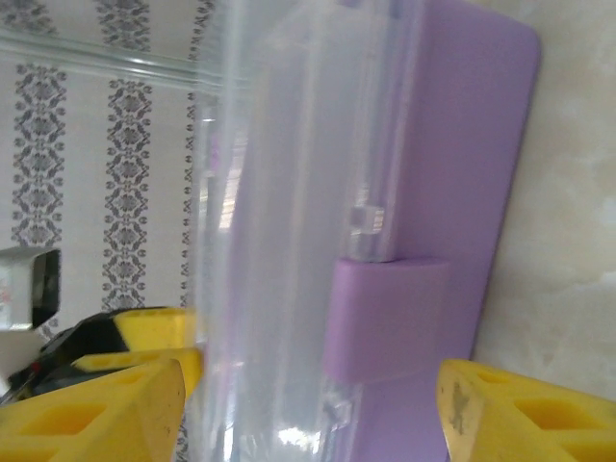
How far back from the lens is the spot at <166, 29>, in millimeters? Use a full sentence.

In camera coordinates, the spot at <166, 29> has a depth of 574 millimeters.

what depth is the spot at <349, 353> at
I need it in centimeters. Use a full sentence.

The estimated depth of the spot at <349, 353> from the camera is 14.1 centimeters.

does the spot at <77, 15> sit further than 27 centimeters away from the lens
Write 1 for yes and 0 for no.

1

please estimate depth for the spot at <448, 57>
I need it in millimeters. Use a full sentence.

The z-distance from the camera to the spot at <448, 57> is 143 millimeters.

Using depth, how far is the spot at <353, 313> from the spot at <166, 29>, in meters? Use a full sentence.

distance from the spot at <353, 313> to the spot at <166, 29> is roughly 0.602 meters

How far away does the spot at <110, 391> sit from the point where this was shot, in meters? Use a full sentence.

The distance between the lens and the spot at <110, 391> is 0.073 meters.

